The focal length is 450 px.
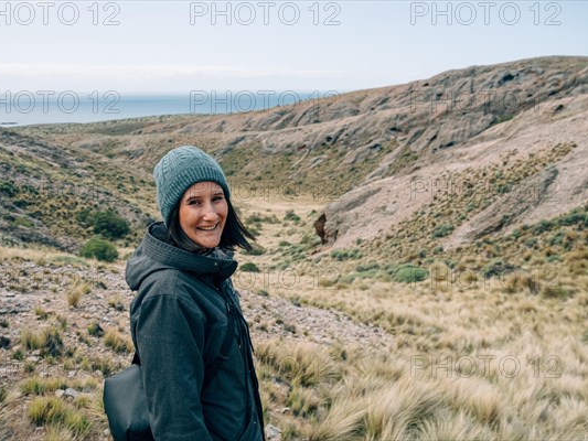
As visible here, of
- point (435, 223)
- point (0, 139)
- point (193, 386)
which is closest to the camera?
point (193, 386)

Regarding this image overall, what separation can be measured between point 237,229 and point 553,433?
4.29 meters

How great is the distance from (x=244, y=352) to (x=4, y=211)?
26.9 metres

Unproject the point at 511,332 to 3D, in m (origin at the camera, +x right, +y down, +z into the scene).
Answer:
(4.69, 2.42, 9.73)

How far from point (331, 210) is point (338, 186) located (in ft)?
84.8

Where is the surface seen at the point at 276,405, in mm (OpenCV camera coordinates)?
(-190, 1997, 4893)

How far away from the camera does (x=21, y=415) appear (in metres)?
3.82

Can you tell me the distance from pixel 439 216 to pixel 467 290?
786 cm

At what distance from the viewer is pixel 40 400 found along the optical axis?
3863mm

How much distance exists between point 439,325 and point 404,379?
198 inches

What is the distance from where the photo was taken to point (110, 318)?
6.75m

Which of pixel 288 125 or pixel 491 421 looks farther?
pixel 288 125

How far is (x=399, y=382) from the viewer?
5403mm

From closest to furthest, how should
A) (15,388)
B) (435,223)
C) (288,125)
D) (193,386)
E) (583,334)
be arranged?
(193,386)
(15,388)
(583,334)
(435,223)
(288,125)

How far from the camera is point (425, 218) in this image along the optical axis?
2149cm

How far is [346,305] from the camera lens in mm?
11403

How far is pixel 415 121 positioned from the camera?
5625cm

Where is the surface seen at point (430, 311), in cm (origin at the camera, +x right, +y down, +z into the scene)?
(356, 237, 1176)

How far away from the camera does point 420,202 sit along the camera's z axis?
2343 centimetres

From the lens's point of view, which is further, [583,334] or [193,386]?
[583,334]

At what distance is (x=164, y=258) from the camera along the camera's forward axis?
1.95m

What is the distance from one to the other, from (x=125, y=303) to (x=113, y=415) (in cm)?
607

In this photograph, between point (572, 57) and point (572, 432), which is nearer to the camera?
point (572, 432)
